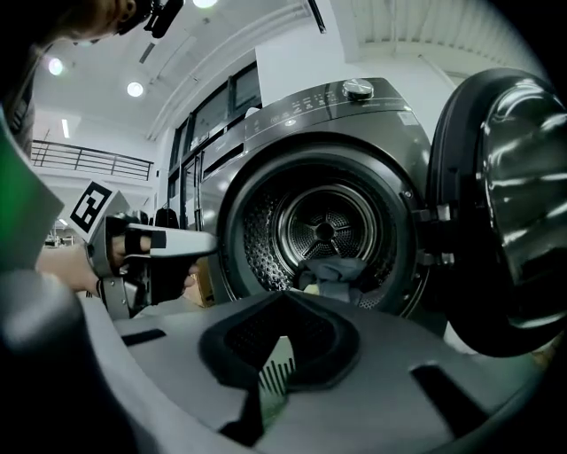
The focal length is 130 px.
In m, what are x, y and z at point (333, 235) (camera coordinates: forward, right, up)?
(0.670, 0.263, -0.047)

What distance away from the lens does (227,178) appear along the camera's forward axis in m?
0.317

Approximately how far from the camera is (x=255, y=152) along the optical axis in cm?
27.1

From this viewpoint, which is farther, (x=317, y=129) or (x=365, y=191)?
(x=365, y=191)

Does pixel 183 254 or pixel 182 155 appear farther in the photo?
pixel 182 155

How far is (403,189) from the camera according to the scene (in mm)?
179

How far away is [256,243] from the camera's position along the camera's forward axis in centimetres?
62.9

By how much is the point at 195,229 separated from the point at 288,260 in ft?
7.933

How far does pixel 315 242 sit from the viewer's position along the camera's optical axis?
712mm

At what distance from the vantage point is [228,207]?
0.335 meters

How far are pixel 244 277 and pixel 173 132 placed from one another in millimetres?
5304

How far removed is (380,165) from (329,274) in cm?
26.2

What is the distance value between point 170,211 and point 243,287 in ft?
10.501

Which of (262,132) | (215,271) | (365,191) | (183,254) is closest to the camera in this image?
(183,254)

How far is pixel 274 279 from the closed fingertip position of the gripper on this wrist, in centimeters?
57.8

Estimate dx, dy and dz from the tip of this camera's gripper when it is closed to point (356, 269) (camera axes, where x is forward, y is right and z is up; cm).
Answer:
(18.3, 18.4, -4.9)

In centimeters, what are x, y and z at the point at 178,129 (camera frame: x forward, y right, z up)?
(305.9, -333.5, 308.4)

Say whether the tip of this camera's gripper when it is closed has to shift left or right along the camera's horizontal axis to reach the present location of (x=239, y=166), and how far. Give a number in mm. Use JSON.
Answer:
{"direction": "left", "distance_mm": 97}

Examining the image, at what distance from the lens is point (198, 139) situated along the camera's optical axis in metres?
2.311

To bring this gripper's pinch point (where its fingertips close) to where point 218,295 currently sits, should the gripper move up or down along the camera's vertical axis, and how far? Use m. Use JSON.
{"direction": "down", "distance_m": 0.154}

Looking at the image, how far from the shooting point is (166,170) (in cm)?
296.4

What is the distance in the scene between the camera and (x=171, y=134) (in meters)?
2.950

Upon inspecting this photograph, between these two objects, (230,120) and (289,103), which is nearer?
(289,103)

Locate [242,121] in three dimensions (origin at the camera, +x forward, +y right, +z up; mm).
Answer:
(301, -110, 284)

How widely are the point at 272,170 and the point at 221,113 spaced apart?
3.218 m

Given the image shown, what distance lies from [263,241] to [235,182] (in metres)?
0.420

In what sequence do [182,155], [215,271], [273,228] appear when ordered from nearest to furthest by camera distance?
[215,271] < [273,228] < [182,155]
